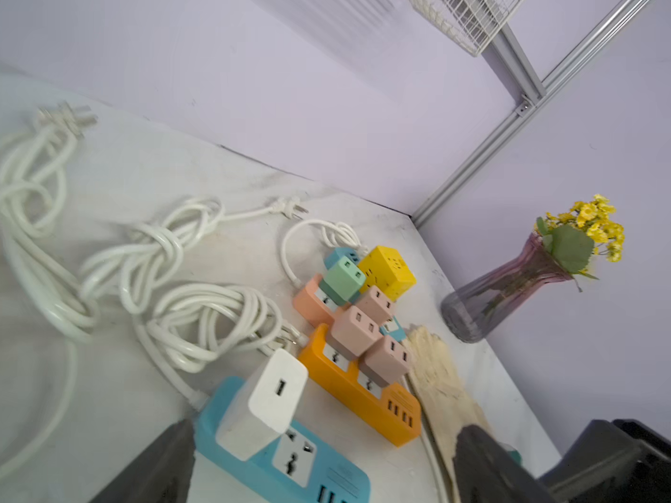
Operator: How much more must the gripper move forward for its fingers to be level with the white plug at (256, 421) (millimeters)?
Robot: 77 mm more.
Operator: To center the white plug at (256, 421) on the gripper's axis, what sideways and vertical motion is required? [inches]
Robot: To line the gripper up with the white plug at (256, 421) in its own frame, it should move 1.8 in left and 3.5 in down.
